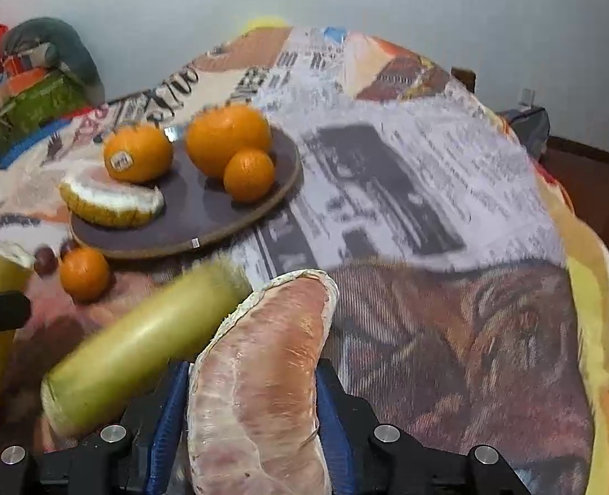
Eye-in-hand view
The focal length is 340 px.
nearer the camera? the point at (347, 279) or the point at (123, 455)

The point at (123, 455)

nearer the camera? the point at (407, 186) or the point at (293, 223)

The point at (293, 223)

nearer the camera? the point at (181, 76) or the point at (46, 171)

The point at (46, 171)

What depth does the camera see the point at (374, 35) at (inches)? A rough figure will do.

50 inches

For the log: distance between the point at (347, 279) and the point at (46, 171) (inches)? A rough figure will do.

14 inches

